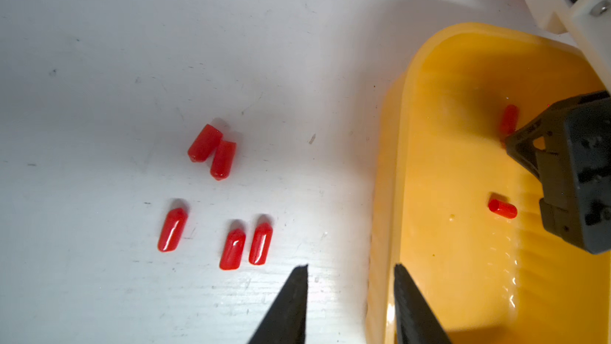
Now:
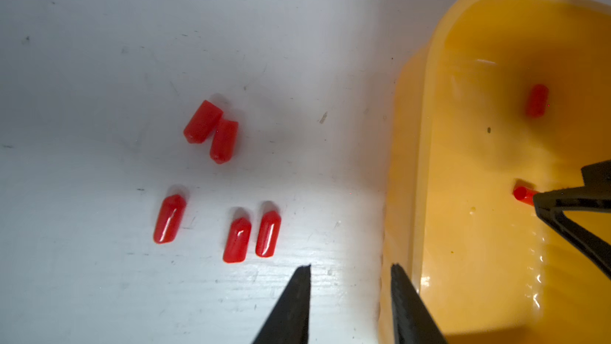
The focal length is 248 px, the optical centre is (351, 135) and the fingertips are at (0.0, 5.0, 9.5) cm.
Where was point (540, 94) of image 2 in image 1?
[512, 114]
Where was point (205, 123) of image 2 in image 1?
[206, 144]
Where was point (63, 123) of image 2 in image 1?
[81, 145]
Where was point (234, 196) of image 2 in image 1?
[231, 209]
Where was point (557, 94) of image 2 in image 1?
[527, 114]
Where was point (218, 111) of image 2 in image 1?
[218, 133]
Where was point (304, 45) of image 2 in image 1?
[296, 75]
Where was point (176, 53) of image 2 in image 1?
[183, 83]
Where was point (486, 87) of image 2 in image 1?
[461, 107]
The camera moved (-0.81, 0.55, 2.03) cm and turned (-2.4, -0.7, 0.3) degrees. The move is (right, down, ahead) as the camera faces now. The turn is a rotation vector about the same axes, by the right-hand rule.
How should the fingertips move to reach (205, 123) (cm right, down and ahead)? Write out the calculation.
In image 1: (206, 144)
Lens distortion: small, but non-square pixels can throw off triangulation
Depth by eye ≈ 14.1 cm
Right of the camera = (x - centre x) * depth / focal length = (205 - 351) * 14.1 / 248 = -8.3 cm
Down from the camera = (y - centre y) * depth / focal length = (123 - 135) * 14.1 / 248 = -0.7 cm
Offset = (right, down, depth) - fingertips = (-8.3, -0.7, 14.1) - (0.0, 5.0, 9.5) = (-8.3, -5.7, 4.6) cm
Would closing now pinch that exact spot? no
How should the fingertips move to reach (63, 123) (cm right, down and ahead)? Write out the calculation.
In image 1: (81, 145)
Lens distortion: small
With the camera's turn undone = (81, 145) rotated by (2.4, 0.7, -0.3) degrees = (88, 136)
Shift in x = 88 - 63 = 25 px
Pixels from centre = 88 - 351 = -263 px
Depth = (focal length * move right - pixels from centre * move ahead) / shift = (248 * (-0.81) - (-263) * 2.03) / 25 = (-200.88 - (-533.89)) / 25 = 333.01 / 25 = 13.3 cm
Right of the camera = (x - centre x) * depth / focal length = (63 - 351) * 13.3 / 248 = -15.4 cm
Down from the camera = (y - centre y) * depth / focal length = (123 - 135) * 13.3 / 248 = -0.6 cm
Offset = (right, down, depth) - fingertips = (-15.4, -0.6, 13.3) - (0.0, 5.0, 9.5) = (-15.4, -5.6, 3.8) cm
Would closing now pinch that exact spot? no
